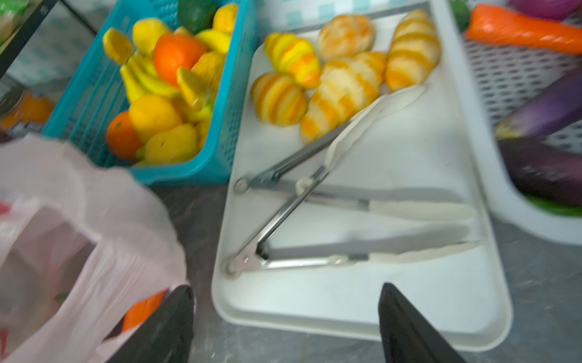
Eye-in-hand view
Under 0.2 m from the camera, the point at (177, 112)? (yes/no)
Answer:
No.
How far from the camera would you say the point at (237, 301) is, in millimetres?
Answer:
287 mm.
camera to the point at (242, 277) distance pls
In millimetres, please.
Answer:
293 mm.
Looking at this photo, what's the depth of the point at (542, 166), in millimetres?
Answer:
220 mm.
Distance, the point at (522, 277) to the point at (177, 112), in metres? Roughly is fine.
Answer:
0.40 m.
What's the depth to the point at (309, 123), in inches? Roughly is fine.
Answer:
13 in.
